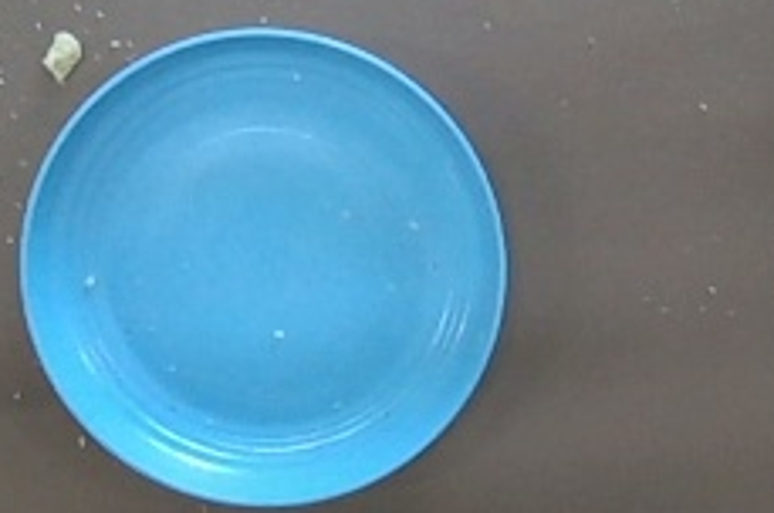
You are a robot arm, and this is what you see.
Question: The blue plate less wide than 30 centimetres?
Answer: Yes.

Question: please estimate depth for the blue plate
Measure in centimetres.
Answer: 55.1 centimetres.

